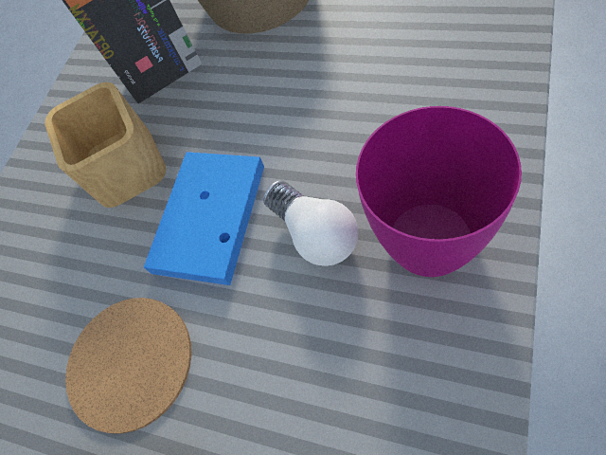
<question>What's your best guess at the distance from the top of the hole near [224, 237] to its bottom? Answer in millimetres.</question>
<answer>11mm</answer>
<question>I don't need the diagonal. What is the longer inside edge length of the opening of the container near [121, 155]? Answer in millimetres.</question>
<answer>70mm</answer>
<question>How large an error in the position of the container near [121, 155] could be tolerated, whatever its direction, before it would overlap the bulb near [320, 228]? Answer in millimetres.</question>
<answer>119mm</answer>
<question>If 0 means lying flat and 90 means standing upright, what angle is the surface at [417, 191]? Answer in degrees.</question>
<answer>75°</answer>
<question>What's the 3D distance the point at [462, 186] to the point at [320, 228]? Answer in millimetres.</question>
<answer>111mm</answer>
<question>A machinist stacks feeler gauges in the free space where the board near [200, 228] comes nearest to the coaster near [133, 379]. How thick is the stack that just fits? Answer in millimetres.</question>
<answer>22mm</answer>
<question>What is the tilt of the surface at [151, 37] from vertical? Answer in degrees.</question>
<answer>0°</answer>
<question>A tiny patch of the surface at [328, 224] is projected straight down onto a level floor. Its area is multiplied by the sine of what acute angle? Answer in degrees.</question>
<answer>71°</answer>
